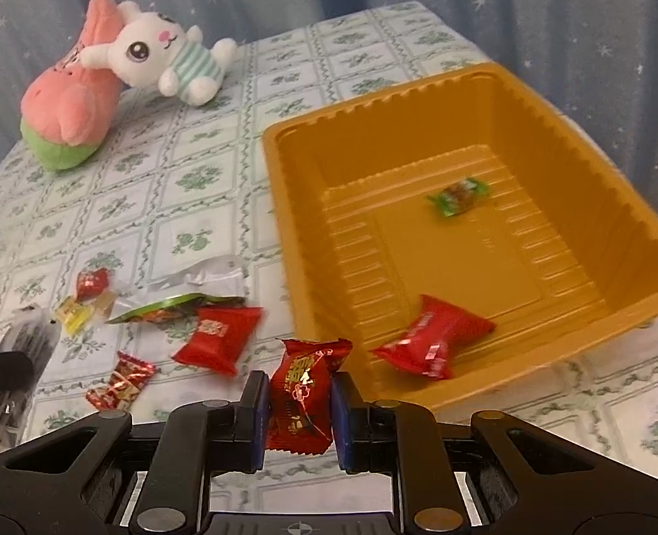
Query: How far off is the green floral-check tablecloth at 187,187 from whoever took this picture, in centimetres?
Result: Estimated at 46 cm.
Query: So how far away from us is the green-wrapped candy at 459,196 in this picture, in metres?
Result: 0.34 m, roughly.
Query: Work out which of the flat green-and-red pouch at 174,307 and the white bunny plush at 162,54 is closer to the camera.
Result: The nearer one is the flat green-and-red pouch.
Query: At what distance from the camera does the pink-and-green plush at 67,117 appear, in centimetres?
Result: That's 49 cm.
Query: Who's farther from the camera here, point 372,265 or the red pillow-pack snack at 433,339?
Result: Looks like point 372,265.
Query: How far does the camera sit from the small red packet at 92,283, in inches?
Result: Its depth is about 15 in.
